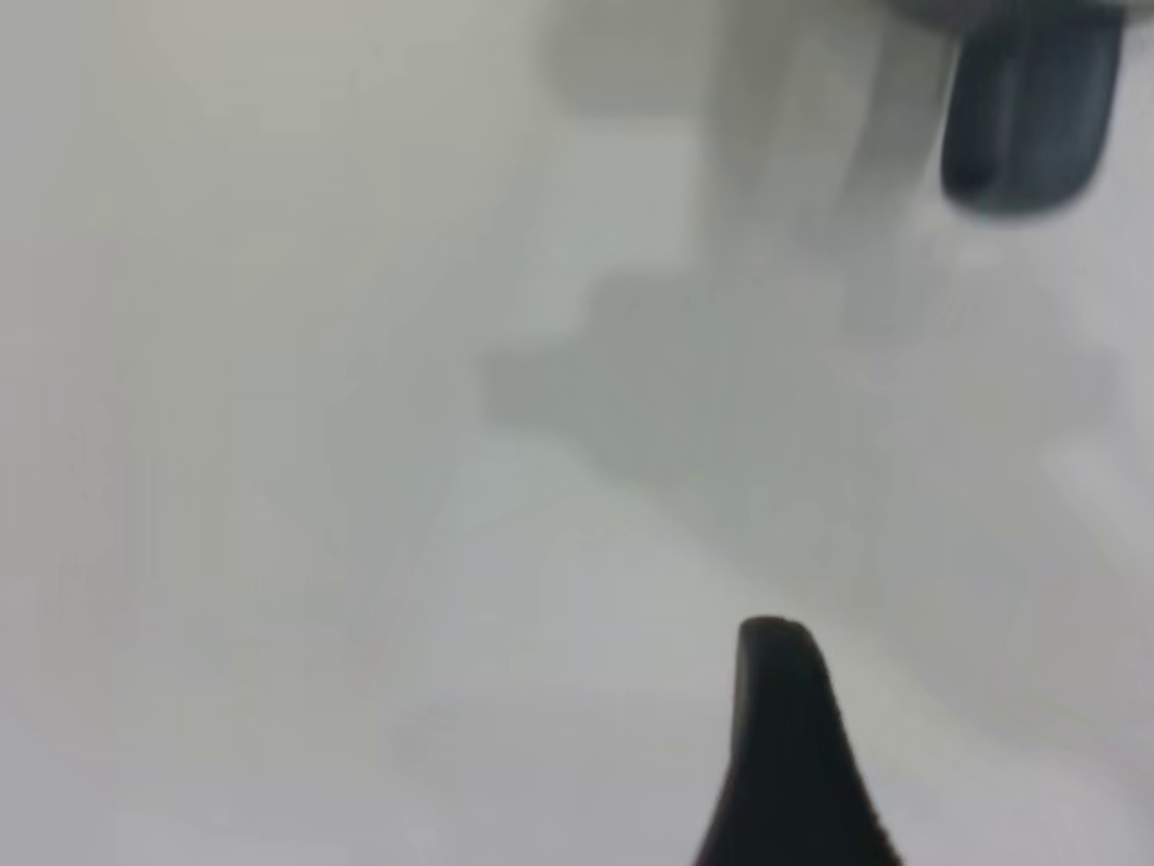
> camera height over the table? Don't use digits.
thirty centimetres
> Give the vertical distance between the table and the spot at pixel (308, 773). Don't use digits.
zero centimetres
